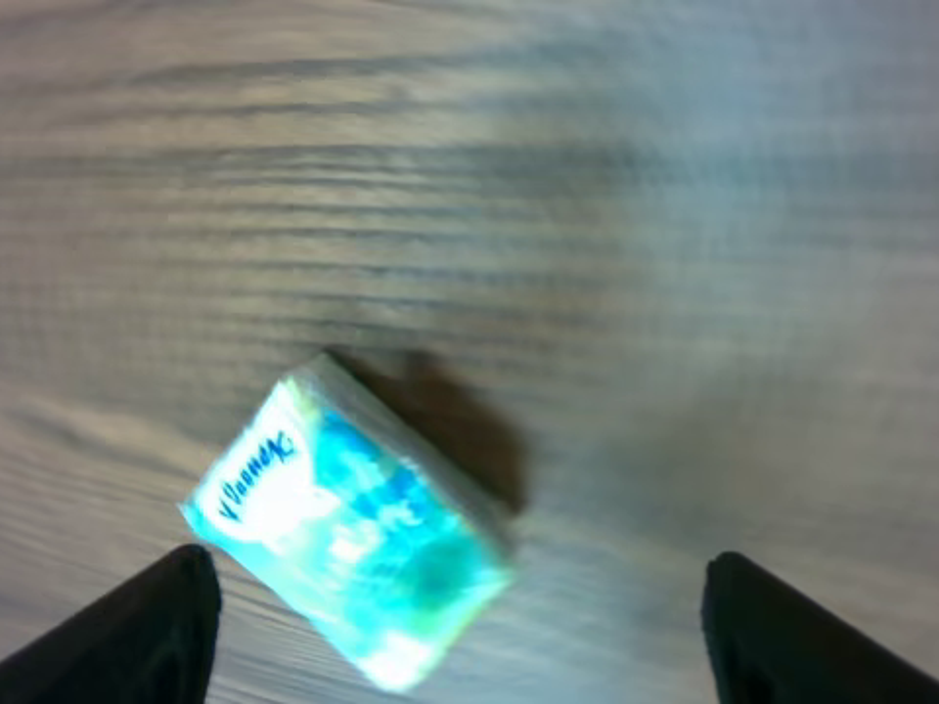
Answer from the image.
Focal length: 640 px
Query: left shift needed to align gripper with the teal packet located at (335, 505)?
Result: yep
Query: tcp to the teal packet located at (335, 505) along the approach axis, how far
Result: 5cm
